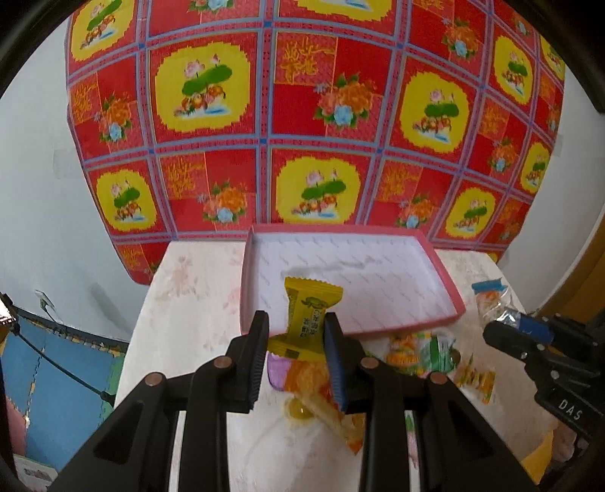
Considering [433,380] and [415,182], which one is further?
[415,182]

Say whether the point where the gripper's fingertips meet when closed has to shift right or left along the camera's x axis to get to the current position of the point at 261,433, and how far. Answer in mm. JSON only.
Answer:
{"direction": "left", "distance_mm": 28}

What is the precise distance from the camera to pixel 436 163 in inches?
10.62

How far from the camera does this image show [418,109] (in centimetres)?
21.7

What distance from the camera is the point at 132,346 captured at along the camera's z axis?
208 millimetres

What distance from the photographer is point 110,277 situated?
40.9 cm

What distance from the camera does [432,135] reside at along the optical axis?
0.791 feet

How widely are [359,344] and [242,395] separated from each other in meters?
0.05

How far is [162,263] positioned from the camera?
305mm

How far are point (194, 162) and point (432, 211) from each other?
14.50 inches

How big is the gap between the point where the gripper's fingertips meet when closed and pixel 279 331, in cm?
12.6

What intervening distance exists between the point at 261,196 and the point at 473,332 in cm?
36.4

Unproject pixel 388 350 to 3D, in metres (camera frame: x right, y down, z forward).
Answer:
(0.109, 0.106, 0.235)

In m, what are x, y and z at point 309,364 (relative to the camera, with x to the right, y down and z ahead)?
(0.014, 0.094, 0.189)

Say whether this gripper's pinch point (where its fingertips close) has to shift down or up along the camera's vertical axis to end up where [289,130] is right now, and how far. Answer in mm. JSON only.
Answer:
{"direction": "up", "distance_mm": 185}

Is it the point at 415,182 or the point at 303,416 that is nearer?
the point at 303,416

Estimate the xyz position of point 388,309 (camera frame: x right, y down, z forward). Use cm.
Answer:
(12.2, 6.6, 27.6)

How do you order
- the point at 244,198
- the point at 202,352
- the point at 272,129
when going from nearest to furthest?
the point at 202,352 → the point at 272,129 → the point at 244,198

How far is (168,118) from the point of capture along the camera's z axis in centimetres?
21.1

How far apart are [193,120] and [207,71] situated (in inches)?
2.48

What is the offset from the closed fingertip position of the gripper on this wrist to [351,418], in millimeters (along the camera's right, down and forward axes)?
(49, 100, 26)

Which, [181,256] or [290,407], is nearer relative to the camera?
[290,407]

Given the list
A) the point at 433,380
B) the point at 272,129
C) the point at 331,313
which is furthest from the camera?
the point at 272,129

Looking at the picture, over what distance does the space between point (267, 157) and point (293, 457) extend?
326mm

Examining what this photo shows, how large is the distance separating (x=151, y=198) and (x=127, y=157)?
74 mm

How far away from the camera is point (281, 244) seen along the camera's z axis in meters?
0.35

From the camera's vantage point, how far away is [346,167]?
282 mm
